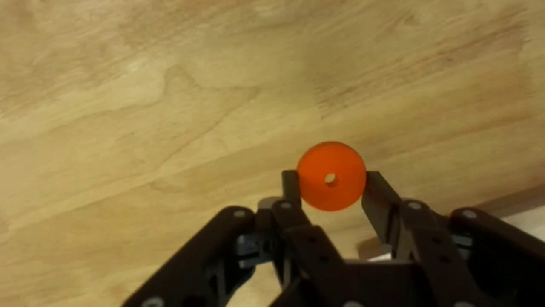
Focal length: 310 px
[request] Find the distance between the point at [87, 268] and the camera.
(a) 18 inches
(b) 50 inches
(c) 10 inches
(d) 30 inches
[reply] c
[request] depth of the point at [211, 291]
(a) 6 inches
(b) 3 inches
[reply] b
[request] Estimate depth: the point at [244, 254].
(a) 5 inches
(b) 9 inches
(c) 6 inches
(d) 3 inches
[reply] a
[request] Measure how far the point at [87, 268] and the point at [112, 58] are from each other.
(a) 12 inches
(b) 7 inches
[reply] b
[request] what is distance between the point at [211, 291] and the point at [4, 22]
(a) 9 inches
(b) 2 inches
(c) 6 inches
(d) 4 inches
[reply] a
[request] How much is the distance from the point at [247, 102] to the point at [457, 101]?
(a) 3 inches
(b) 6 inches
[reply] b
